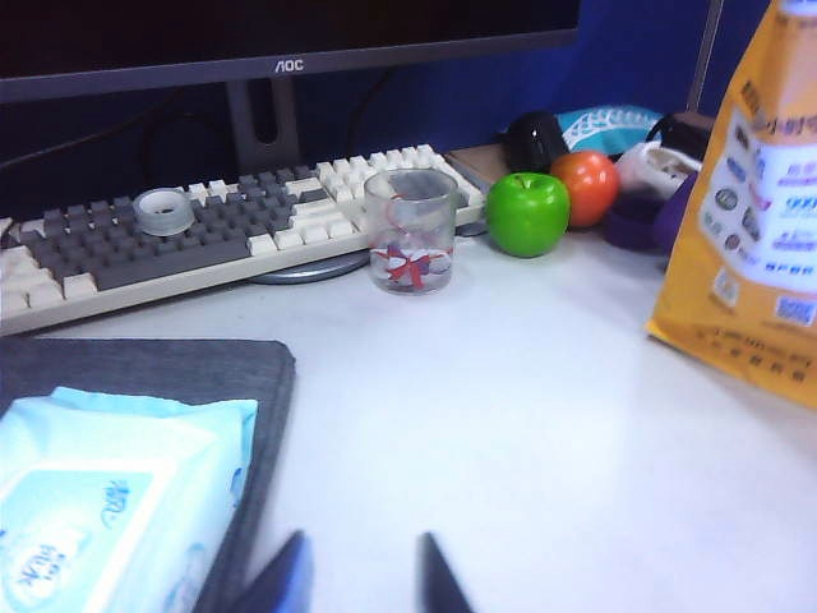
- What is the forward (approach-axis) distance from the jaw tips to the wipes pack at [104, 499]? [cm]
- roughly 10.6 centimetres
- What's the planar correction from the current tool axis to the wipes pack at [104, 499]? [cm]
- 12.2 centimetres to the left, 10.7 centimetres down
